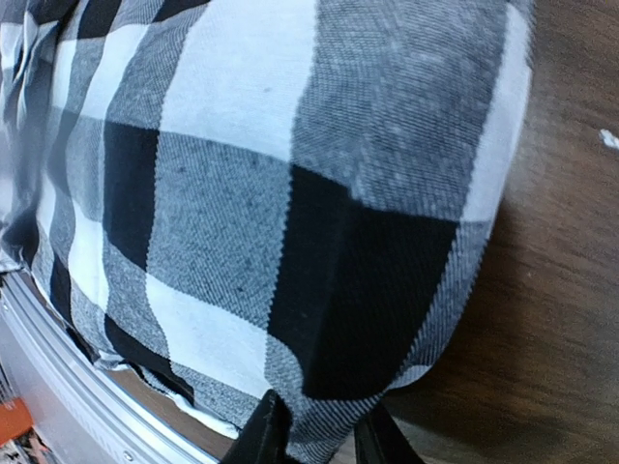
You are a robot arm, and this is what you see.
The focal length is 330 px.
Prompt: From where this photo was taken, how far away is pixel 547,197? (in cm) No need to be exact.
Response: approximately 6 cm

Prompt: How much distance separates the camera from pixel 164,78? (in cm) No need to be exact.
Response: approximately 8 cm

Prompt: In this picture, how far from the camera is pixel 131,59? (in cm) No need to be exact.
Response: approximately 9 cm

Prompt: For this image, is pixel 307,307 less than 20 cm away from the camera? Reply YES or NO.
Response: YES

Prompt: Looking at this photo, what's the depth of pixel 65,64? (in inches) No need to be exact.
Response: approximately 5 in

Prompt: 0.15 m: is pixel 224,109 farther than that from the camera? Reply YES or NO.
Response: NO

